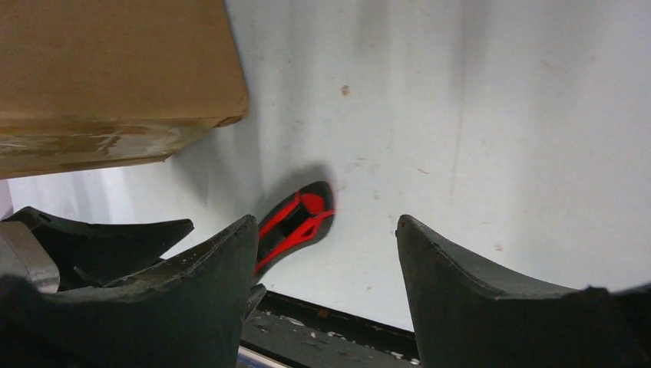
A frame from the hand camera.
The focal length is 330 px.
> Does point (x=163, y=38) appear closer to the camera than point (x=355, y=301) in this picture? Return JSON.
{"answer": true}
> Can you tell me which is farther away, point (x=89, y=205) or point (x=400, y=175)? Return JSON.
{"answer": "point (x=89, y=205)"}
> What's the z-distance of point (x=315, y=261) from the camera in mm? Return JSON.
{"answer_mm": 262}
